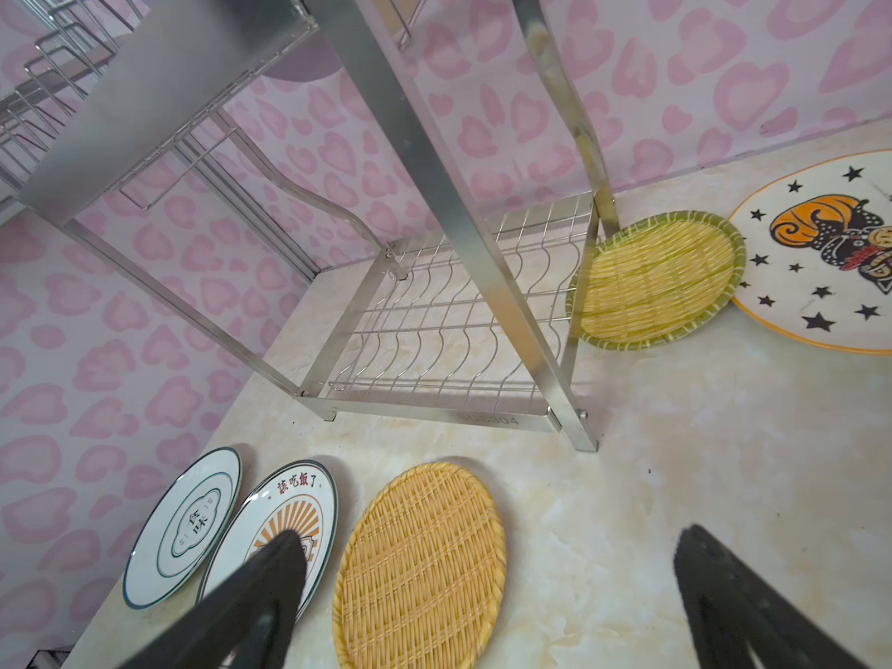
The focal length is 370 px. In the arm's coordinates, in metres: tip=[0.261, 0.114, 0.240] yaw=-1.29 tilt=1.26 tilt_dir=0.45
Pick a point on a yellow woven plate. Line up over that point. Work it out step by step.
Yellow woven plate: pixel (422, 567)
Spot straight below the gripper: (653, 652)
Gap right in the image: about -0.184 m
Gap up in the image: about 0.061 m
Image right, in the arm's axes = (cos(yaw), sin(yaw)) = (cos(-1.29), sin(-1.29)) = (0.277, -0.961)
Image up, in the arm's axes = (-sin(yaw), cos(yaw)) = (0.961, 0.277)
Move = gap right * image right + gap up * image up = -0.184 * (0.277, -0.961) + 0.061 * (0.961, 0.277) = (0.008, 0.194) m
Goal = tip + move = (0.261, 0.114) + (0.008, 0.194) = (0.269, 0.308) m
Distance to move = sqrt(0.008^2 + 0.194^2) = 0.194 m
Lined up to begin with (within 0.02 m)? 0.194 >= 0.02, so no
